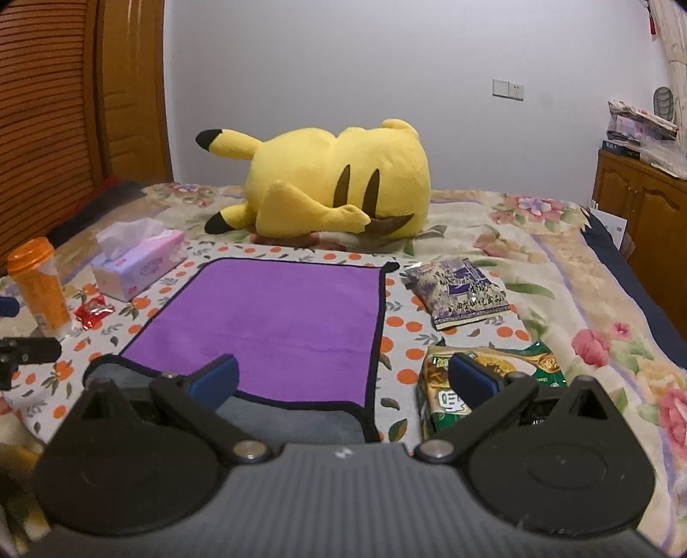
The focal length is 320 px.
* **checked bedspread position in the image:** No checked bedspread visible.
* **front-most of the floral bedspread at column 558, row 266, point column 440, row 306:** Point column 440, row 306.
